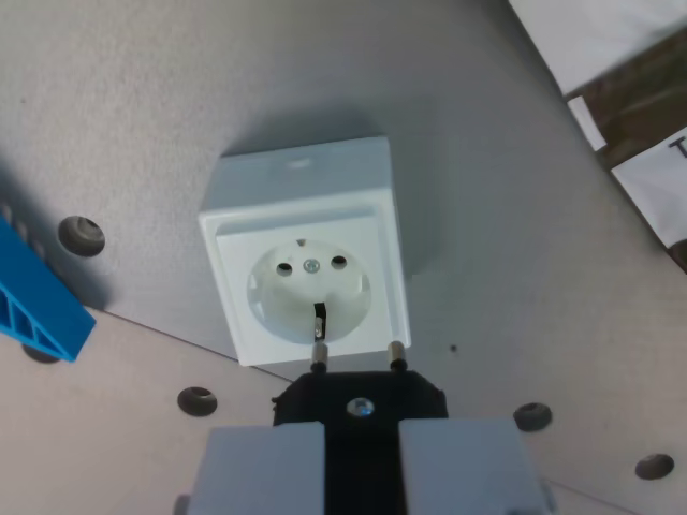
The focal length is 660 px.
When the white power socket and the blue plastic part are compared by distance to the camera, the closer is the white power socket.
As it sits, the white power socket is 0.05 metres tall.
